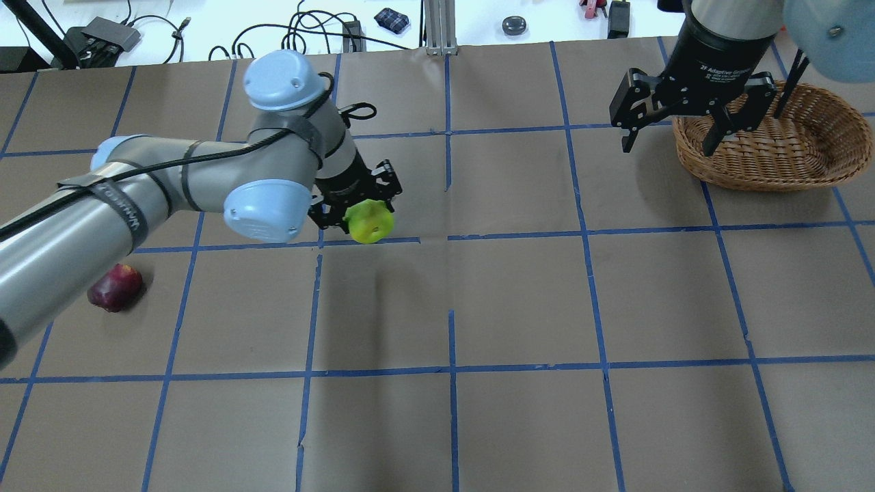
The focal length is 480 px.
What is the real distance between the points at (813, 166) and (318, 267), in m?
0.934
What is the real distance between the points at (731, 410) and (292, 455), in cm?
68.5
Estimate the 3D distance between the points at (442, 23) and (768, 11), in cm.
73.1
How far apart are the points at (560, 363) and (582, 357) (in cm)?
3.7
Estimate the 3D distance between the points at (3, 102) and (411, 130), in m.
0.950
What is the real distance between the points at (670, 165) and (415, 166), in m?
0.493
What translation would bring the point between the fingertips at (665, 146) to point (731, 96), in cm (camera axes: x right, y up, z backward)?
2.4, 3.2, 8.7
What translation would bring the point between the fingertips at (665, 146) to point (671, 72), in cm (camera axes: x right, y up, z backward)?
-4.5, 4.8, 10.7
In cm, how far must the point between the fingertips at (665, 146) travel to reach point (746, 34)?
18.1
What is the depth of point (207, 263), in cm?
89.2
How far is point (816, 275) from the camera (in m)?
0.822
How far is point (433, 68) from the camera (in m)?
1.048
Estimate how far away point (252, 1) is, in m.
1.295
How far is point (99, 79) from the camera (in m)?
1.099
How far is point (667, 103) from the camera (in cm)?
49.0
